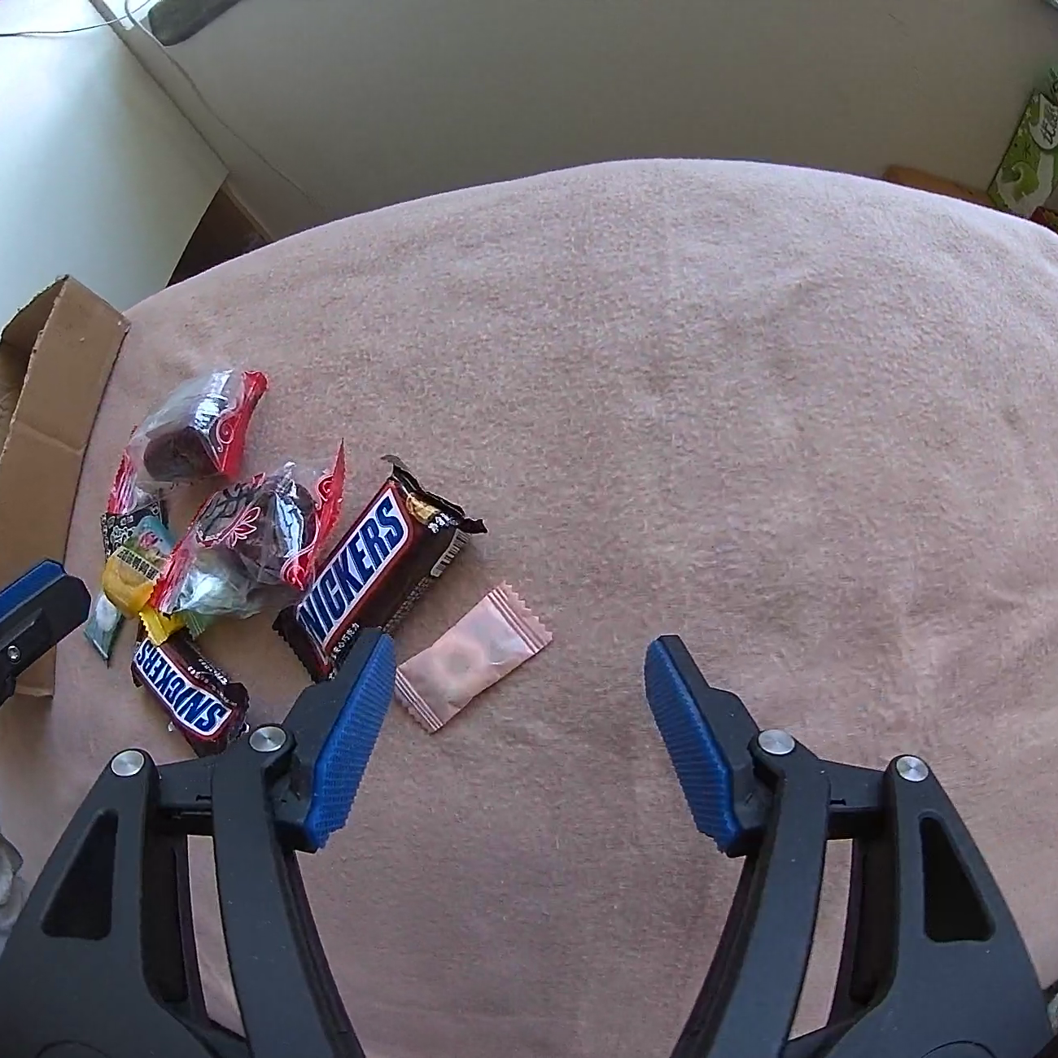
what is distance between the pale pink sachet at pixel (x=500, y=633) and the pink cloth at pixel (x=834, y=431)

120 millimetres

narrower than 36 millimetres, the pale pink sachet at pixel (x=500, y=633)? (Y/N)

Y

